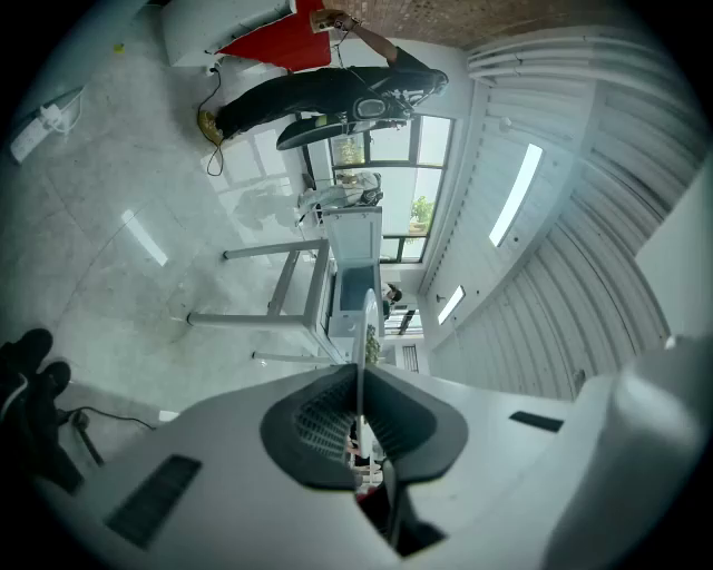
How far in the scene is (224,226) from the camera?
87.0cm

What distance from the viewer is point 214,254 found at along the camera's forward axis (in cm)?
79.3

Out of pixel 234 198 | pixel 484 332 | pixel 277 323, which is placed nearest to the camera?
pixel 277 323

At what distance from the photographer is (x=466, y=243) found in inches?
93.36

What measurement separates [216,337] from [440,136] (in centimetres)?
334.0

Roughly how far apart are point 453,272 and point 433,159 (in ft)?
6.28

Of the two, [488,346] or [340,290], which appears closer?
[340,290]

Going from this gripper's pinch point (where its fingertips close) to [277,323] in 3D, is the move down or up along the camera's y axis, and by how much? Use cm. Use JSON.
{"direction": "down", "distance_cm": 9.1}

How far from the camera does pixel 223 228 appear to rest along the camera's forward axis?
33.91 inches

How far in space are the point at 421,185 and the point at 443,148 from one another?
0.68m

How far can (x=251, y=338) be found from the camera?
1056 mm

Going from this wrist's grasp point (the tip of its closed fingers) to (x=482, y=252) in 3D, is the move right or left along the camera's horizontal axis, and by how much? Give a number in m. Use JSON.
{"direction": "right", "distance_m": 1.668}

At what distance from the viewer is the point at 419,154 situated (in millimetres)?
2078

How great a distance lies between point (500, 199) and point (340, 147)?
227.2cm

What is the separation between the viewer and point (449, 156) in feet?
6.64

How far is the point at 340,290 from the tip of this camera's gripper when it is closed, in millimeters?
625

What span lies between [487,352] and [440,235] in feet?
6.92

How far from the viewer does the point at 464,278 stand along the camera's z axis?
8.047 feet

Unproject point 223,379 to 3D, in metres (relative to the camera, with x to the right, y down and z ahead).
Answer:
(-0.804, 0.576, 0.746)

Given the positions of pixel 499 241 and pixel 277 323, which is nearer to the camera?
pixel 277 323

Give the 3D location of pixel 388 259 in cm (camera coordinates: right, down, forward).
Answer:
(64.7, -49.9, 372.5)

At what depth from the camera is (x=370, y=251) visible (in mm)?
720

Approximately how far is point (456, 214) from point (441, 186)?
0.53 m

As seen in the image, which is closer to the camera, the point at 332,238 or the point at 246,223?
the point at 332,238

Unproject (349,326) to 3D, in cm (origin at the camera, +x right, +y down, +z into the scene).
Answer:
(-3.7, 16.1, 59.0)

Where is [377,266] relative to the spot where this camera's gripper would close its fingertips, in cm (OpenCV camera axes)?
(7.7, -12.8, 69.8)

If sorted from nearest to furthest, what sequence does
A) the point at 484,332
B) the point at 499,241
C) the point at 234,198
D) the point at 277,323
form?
the point at 277,323
the point at 234,198
the point at 499,241
the point at 484,332
